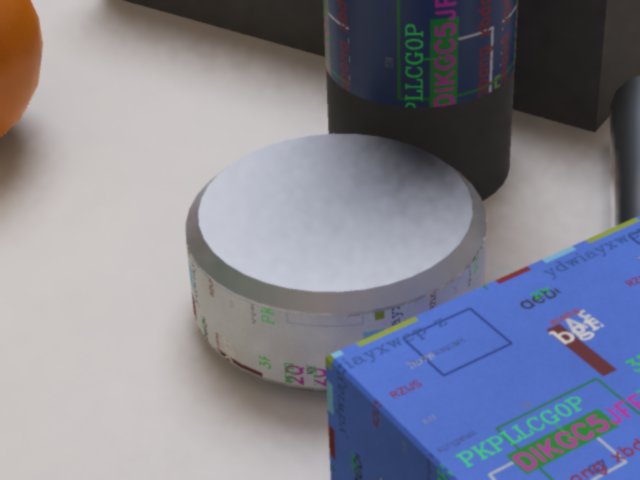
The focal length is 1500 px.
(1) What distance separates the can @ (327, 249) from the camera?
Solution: 40.6 cm
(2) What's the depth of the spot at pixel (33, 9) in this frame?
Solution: 50.0 cm
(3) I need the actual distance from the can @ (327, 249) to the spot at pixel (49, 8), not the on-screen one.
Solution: 24.4 cm
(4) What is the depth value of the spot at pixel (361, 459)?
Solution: 31.7 cm
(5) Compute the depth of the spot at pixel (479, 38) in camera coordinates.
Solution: 44.5 cm
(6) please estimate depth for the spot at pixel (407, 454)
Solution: 29.7 cm
